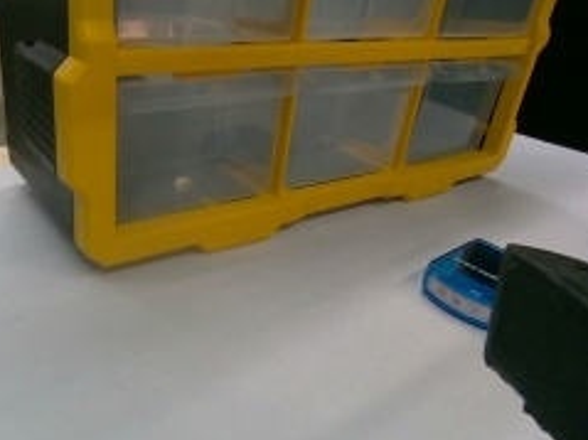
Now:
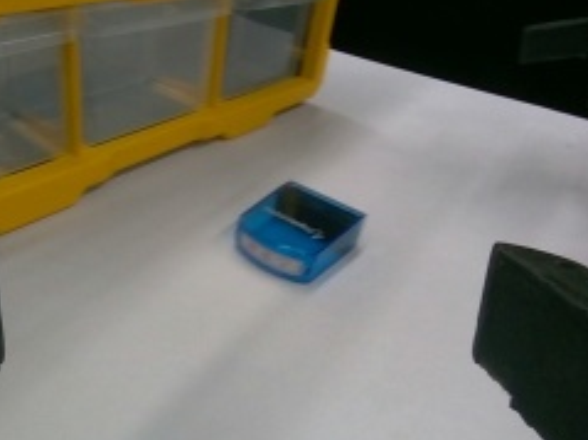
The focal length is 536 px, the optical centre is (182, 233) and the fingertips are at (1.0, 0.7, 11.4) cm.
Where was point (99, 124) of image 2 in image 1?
[297, 171]
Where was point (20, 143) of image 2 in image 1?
[229, 181]
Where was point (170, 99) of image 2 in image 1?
[356, 159]
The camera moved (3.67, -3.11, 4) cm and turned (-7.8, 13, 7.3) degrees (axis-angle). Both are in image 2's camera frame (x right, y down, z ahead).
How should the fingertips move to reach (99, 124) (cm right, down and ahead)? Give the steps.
In image 1: (297, 171)
Lens distortion: small
Corrected for the turn = (297, 171) rotated by (7.8, -13, -7.3) degrees = (162, 91)
Shift in x = 162 - 99 = 63 px
Pixels from centre = 162 - 182 = -20 px
Depth = (focal length * move right - pixels from centre * move ahead) / shift = (536 * 3.67 - (-20) * 4) / 63 = (1967.12 - (-80)) / 63 = 2047.12 / 63 = 32.5 cm
Right of the camera = (x - centre x) * depth / focal length = (99 - 182) * 32.5 / 536 = -5.0 cm
Down from the camera = (y - centre y) * depth / focal length = (124 - 233) * 32.5 / 536 = -6.6 cm
Offset = (right, down, depth) - fingertips = (-5.0, -6.6, 32.5) - (1.0, 0.7, 11.4) = (-6.0, -7.3, 21.1) cm
Would closing now pinch that exact spot? no
